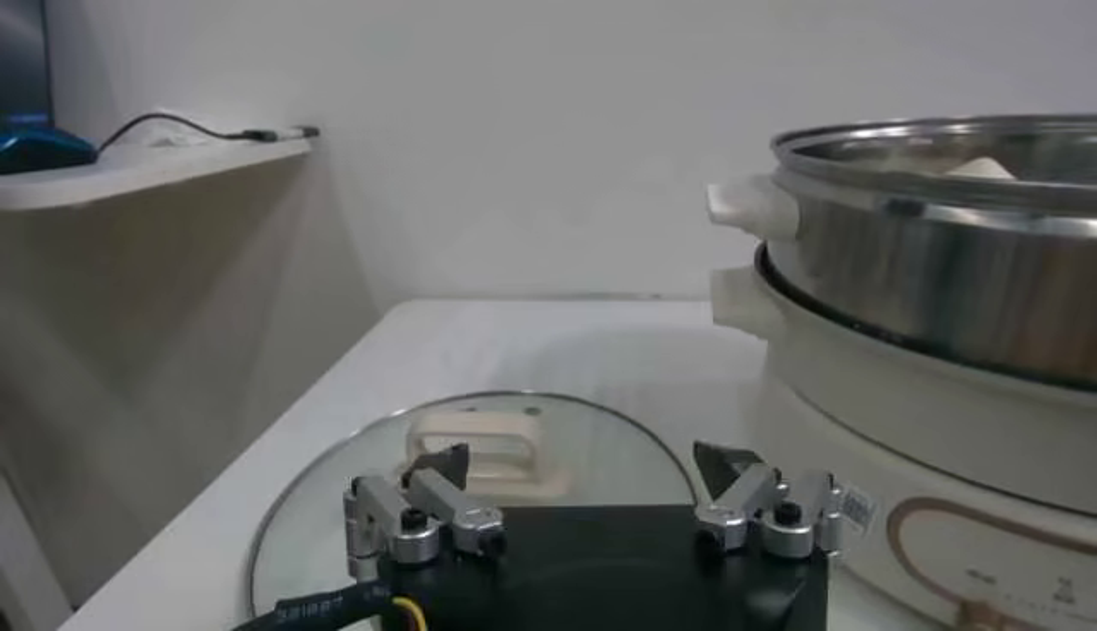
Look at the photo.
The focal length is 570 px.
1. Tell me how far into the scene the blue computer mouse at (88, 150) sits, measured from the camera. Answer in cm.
about 49.3 centimetres
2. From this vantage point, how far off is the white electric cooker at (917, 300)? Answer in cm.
about 23.2 centimetres
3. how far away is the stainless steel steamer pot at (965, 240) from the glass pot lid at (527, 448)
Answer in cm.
about 24.2 centimetres
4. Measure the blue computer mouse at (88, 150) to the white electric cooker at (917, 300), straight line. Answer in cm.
about 63.7 centimetres
